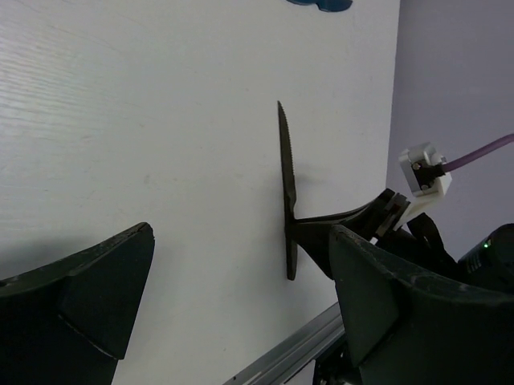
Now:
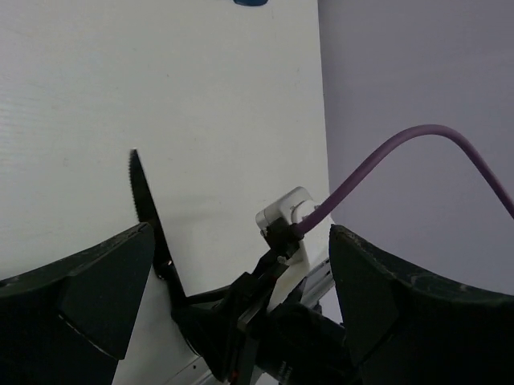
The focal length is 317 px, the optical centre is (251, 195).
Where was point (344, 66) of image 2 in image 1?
[418, 72]
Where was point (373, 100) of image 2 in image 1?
[446, 113]
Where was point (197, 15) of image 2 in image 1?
[280, 22]
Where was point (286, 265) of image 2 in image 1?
moved
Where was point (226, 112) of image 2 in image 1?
[294, 124]
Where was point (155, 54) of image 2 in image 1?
[235, 66]
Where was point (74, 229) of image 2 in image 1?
hidden
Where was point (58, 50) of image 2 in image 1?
[148, 65]
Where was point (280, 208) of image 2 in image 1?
moved
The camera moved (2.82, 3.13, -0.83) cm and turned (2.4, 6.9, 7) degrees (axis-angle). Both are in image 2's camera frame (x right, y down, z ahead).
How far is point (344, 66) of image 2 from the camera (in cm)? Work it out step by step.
Same point in image 1: (418, 72)
Lens distortion: small
With the camera's turn undone = (418, 72) rotated by (-2.4, -6.9, -7) degrees = (356, 77)
Parallax in x = 356 - 344 = 12 px
Pixels from centre = 356 - 251 = 105 px
Depth = (focal length × move right - pixels from centre × move ahead) / parallax = (317 × 2.82 - 105 × (-0.83)) / 12 = (893.94 - (-87.15)) / 12 = 981.09 / 12 = 81.8 cm
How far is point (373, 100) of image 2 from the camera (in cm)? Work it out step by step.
Same point in image 1: (446, 113)
Lens distortion: small
With the camera's turn undone = (446, 113) rotated by (-2.4, -6.9, -7) degrees = (386, 112)
Parallax in x = 386 - 373 = 13 px
Pixels from centre = 386 - 251 = 135 px
Depth = (focal length × move right - pixels from centre × move ahead) / parallax = (317 × 2.82 - 135 × (-0.83)) / 13 = (893.94 - (-112.05)) / 13 = 1005.99 / 13 = 77.4 cm
